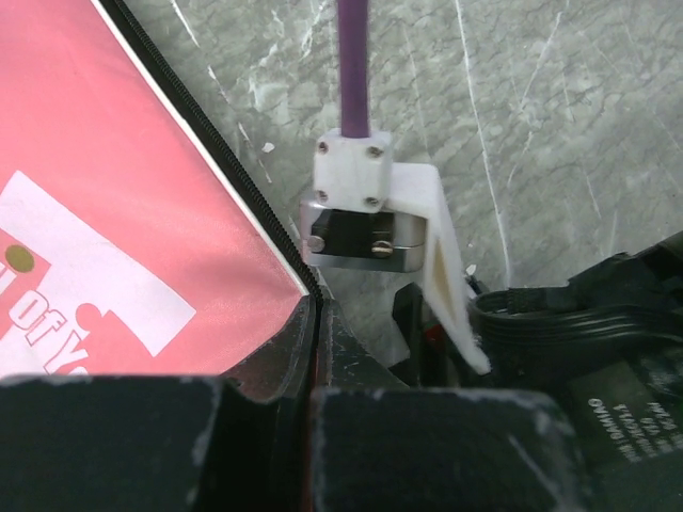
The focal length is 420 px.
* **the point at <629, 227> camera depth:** 28.5 centimeters
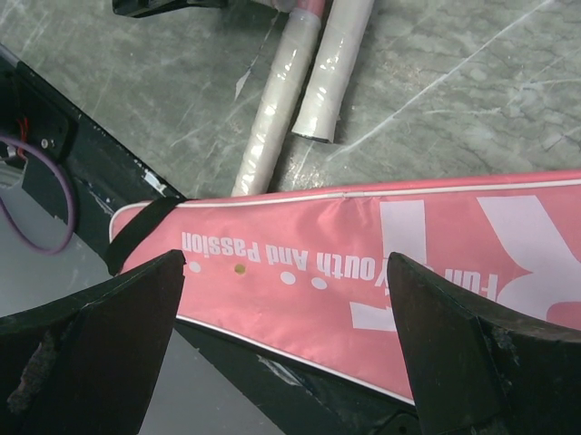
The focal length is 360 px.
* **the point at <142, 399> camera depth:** 11.1 centimeters
